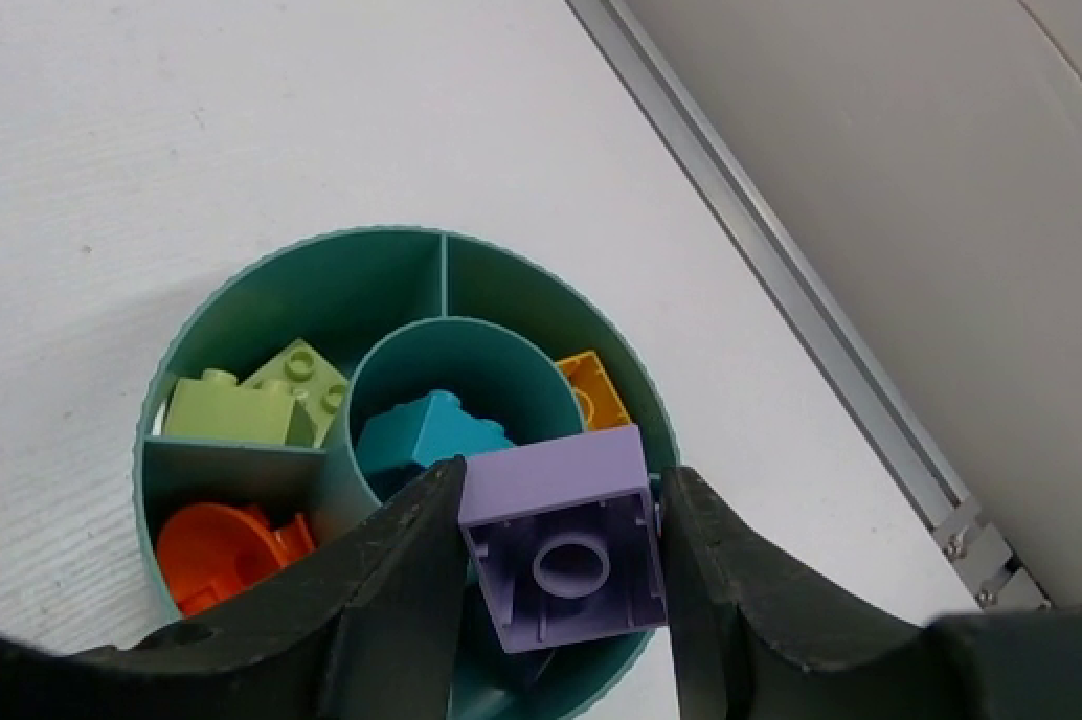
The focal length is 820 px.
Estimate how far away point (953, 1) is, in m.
0.404
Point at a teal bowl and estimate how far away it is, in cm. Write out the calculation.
Pixel: (492, 338)
Edges: (135, 458), (606, 319)
Size in pixels = √((606 − 135)² + (458 − 319)²) = 491 px
Real size ≈ 13.9 cm
Depth = focal length × real size / size in pixels = 820 × 13.9 / 491 = 23.2 cm
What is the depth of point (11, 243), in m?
0.285
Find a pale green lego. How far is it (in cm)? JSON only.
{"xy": [208, 407], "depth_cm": 21.4}
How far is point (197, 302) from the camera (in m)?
0.306
